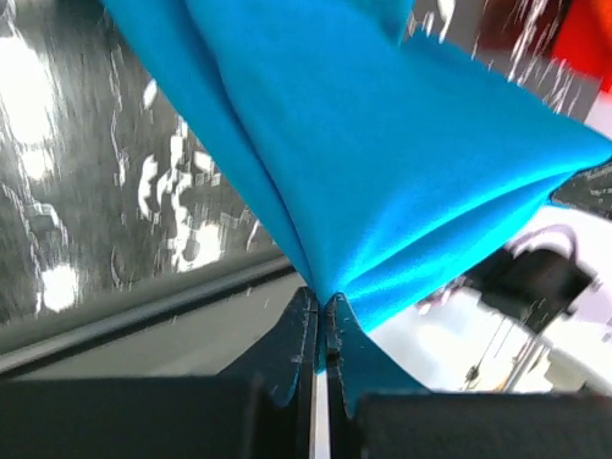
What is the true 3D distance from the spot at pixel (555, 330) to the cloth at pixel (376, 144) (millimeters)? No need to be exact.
393 millimetres
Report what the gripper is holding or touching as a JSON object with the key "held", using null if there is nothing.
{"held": "bright blue cloth"}
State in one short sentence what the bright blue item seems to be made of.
It seems to be made of soft fabric.
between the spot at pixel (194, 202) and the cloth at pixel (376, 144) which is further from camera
the spot at pixel (194, 202)
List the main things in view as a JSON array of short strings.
["bright blue cloth", "black gripper jaws", "dark shiny surface with light marks", "red object at the top right corner", "blurry black object on the right"]
